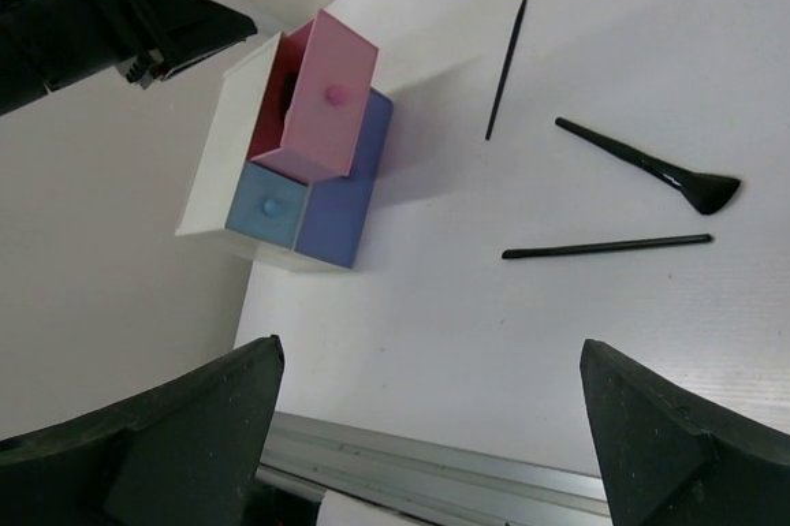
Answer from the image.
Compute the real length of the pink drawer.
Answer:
164 millimetres
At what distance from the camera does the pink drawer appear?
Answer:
521 millimetres
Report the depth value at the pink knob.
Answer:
540 millimetres
